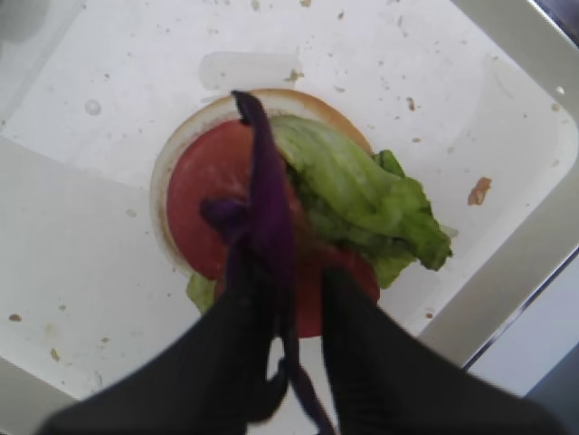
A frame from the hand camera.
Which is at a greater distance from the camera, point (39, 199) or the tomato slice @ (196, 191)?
point (39, 199)

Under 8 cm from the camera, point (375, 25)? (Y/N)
N

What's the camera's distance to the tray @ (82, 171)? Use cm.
approximately 17.6 cm

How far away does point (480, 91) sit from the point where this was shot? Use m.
approximately 0.177 m

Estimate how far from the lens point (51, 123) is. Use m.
approximately 0.170 m

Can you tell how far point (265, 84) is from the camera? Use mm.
approximately 172 mm

